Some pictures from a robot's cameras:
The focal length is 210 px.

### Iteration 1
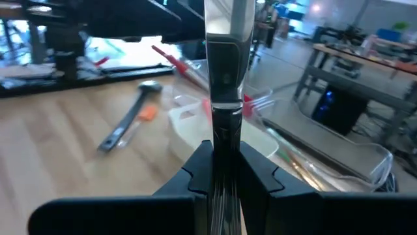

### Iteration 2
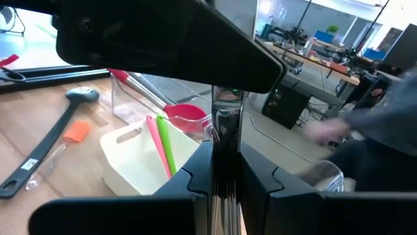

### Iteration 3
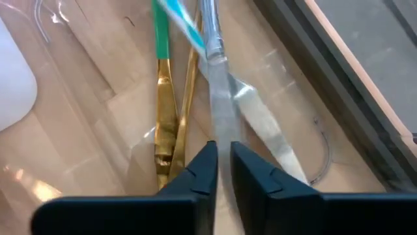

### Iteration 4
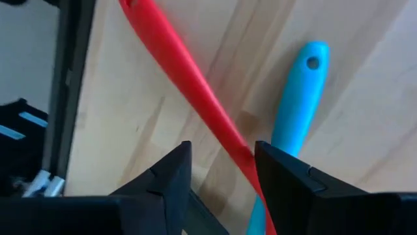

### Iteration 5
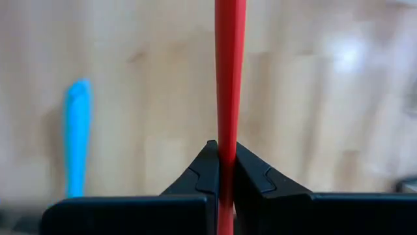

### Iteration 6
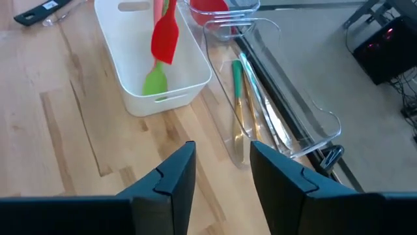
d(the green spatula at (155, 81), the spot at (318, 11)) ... 2.850 meters
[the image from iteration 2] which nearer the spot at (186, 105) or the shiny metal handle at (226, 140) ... the shiny metal handle at (226, 140)
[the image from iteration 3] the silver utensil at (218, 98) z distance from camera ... 0.134 meters
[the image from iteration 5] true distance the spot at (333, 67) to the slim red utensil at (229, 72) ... 0.243 meters
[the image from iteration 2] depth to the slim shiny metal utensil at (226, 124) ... 0.088 meters
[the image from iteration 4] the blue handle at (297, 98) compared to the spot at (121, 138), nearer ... the blue handle at (297, 98)
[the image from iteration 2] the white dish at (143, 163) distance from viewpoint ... 0.407 meters
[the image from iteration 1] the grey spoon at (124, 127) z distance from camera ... 0.467 meters
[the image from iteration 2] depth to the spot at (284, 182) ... 0.065 meters
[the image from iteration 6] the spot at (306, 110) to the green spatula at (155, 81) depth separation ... 0.111 meters
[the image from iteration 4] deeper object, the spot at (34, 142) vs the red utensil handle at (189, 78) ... the spot at (34, 142)
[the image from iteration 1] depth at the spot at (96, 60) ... 0.699 meters
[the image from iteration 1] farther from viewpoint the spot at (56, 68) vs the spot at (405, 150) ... the spot at (405, 150)
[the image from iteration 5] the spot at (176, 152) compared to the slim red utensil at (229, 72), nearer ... the slim red utensil at (229, 72)
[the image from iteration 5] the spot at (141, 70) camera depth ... 0.201 meters
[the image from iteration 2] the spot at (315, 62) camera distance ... 2.575 meters
